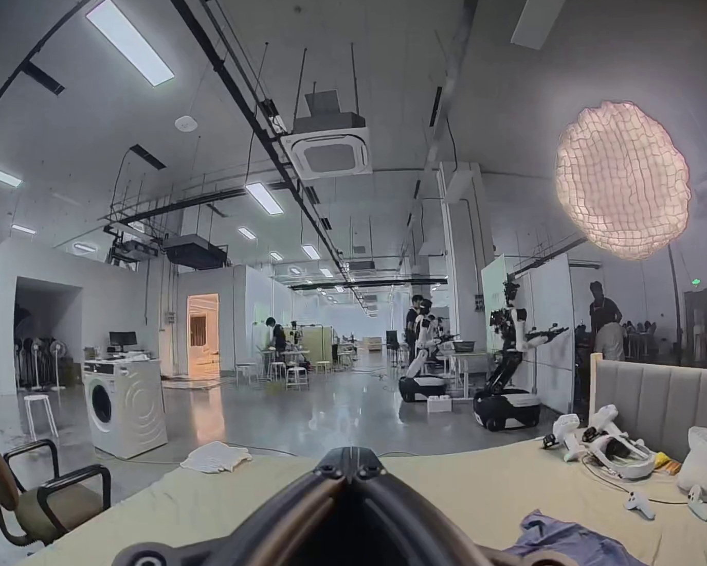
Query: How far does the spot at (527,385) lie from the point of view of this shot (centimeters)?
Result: It's about 344.4 cm away.
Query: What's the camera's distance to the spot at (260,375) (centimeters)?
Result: Roughly 664.4 cm from the viewpoint.
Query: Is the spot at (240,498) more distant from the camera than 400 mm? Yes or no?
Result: Yes
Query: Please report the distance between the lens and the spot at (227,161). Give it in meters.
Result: The spot at (227,161) sits about 6.068 m away.
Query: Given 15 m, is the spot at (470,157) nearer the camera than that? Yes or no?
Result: Yes
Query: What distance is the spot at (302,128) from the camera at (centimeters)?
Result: Roughly 314.1 cm from the viewpoint.
